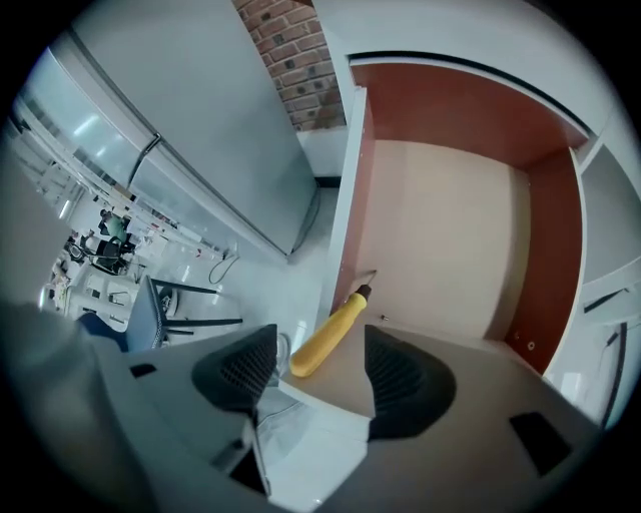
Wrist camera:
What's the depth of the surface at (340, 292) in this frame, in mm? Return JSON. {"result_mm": 156}
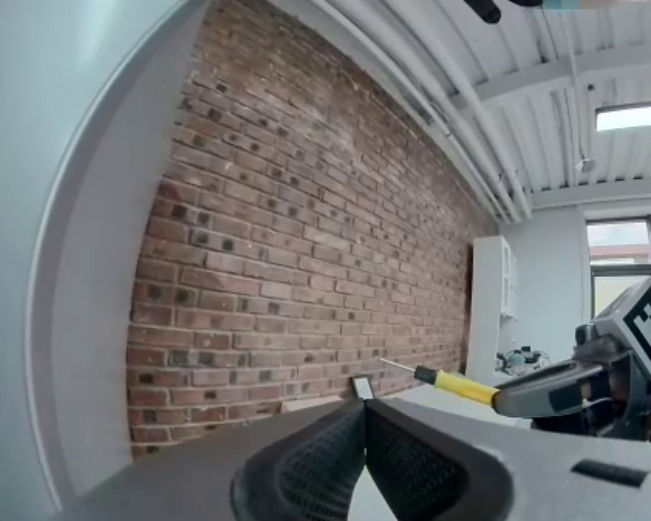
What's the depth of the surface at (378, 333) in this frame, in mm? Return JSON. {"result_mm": 1090}
